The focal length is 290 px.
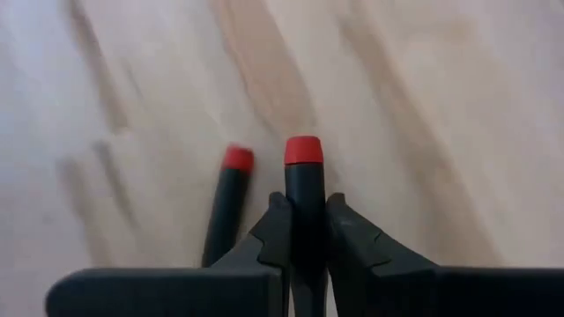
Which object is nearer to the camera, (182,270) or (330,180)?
(182,270)

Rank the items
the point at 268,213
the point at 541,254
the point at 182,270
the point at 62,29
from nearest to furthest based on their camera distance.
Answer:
the point at 182,270
the point at 268,213
the point at 541,254
the point at 62,29

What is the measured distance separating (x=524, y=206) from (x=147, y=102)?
0.614 ft

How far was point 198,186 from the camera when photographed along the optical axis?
13.7 centimetres

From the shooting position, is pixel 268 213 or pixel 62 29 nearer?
pixel 268 213

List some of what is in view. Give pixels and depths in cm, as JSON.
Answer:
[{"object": "red end cap", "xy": [304, 150], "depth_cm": 10.2}]

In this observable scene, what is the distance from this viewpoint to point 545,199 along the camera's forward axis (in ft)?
0.427

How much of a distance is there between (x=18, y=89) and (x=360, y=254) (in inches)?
7.26

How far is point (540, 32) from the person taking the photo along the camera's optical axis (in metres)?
0.138

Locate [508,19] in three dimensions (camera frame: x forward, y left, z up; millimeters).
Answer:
(139, -111, 70)

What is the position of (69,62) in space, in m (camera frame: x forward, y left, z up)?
(0.147, 0.112, 0.051)

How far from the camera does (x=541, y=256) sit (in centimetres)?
12.8

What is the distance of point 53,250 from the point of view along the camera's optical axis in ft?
0.449

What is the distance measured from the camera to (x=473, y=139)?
134 millimetres

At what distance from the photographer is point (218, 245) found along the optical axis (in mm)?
129

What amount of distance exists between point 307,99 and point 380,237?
0.085 m

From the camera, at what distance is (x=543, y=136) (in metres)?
0.133
